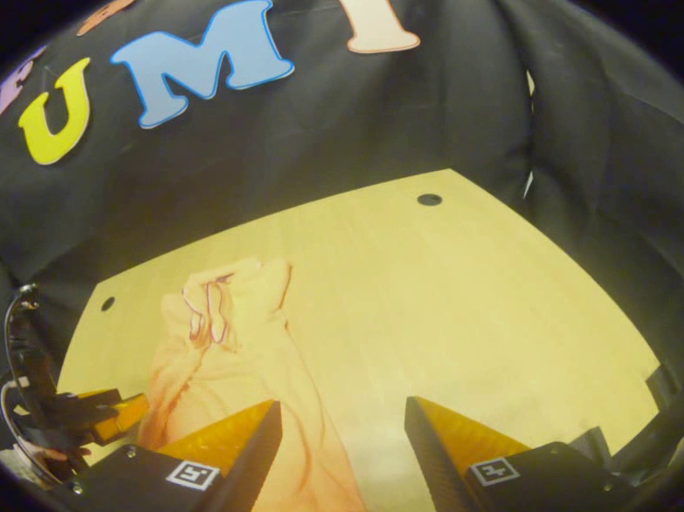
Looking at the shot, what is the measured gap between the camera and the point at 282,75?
0.494 m

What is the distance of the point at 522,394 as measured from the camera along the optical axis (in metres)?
0.215

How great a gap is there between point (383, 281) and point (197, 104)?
0.585 meters

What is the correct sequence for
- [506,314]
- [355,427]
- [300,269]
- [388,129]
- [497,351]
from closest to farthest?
[355,427], [497,351], [506,314], [300,269], [388,129]

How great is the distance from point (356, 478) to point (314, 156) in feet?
2.230

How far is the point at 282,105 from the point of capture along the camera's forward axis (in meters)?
0.540

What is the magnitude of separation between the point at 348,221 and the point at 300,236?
10.5cm

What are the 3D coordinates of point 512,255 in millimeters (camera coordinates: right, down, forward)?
(270, -8, 387)

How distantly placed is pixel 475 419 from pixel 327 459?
0.157 metres

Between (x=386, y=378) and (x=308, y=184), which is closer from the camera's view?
(x=386, y=378)

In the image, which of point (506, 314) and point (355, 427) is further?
point (506, 314)

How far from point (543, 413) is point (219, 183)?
75.9 cm

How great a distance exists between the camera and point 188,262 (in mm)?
602

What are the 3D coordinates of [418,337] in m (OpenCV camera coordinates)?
(0.092, 0.109, 0.314)

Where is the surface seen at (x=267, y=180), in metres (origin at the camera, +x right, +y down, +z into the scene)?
(-0.177, -0.211, 0.638)

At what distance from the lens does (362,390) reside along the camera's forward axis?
272mm

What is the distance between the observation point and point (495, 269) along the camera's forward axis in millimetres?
373

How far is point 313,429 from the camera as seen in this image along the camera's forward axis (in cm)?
23.8

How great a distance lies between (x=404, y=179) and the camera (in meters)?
0.704

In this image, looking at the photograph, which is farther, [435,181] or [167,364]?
[435,181]

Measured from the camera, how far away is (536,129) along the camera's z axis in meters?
0.517

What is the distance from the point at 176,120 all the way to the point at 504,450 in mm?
751

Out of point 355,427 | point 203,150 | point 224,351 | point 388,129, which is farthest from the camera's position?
point 388,129
